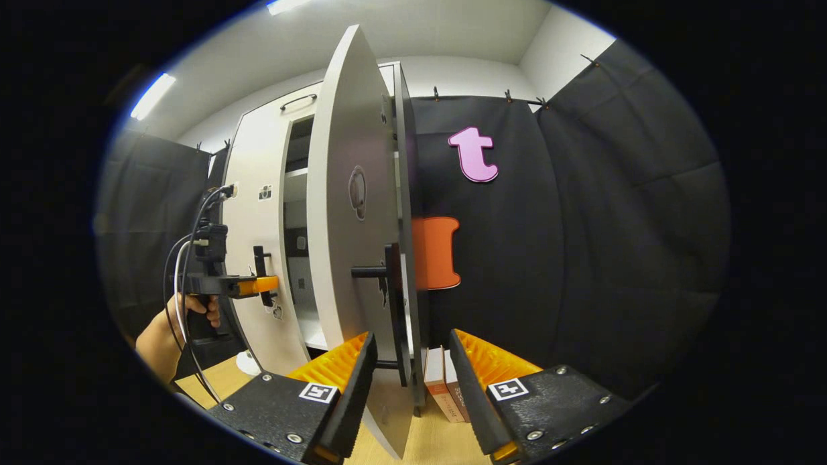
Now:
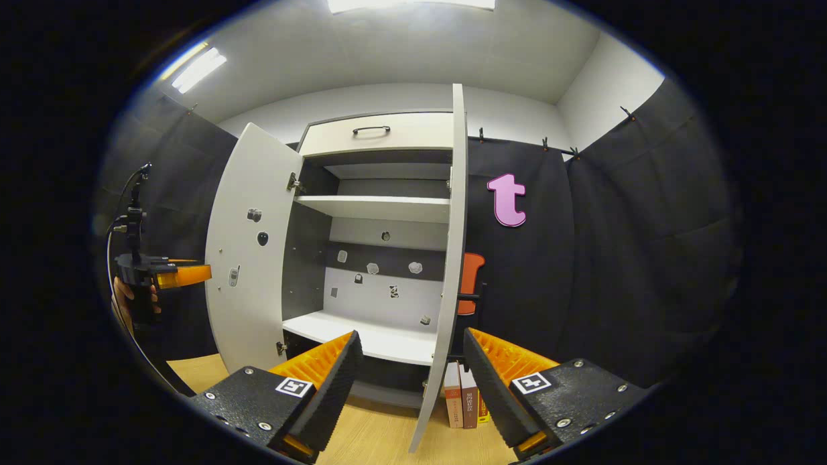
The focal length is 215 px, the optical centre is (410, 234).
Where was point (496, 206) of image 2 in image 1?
[462, 162]
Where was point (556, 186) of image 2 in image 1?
[527, 136]
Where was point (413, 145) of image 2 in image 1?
hidden
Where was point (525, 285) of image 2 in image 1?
[510, 246]
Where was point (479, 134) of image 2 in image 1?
[434, 93]
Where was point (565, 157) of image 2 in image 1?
[532, 107]
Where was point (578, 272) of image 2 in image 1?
[568, 226]
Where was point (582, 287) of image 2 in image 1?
[576, 243]
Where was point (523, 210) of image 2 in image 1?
[494, 163]
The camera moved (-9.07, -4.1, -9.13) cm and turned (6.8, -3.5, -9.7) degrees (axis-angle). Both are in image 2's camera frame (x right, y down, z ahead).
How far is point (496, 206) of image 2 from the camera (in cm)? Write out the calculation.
Match in image 1: (462, 162)
Lens distortion: too large to triangulate
Estimated depth ~ 92.9 cm
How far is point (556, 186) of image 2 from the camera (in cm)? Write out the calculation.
Match in image 1: (527, 136)
Lens distortion: too large to triangulate
Estimated depth ~ 90.2 cm
